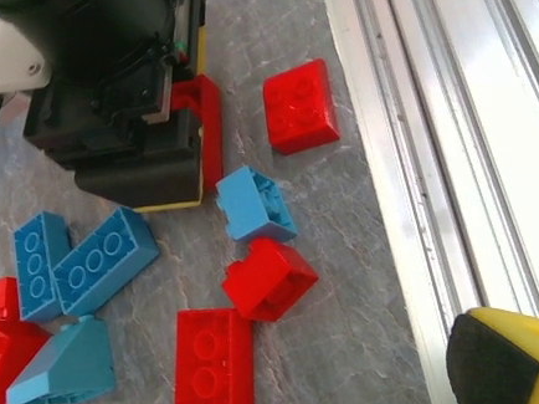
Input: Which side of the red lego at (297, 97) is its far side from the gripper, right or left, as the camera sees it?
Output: Right.
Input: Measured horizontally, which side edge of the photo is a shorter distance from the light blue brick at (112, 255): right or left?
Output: Left.
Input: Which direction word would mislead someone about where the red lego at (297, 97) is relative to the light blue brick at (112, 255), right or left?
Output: Left.
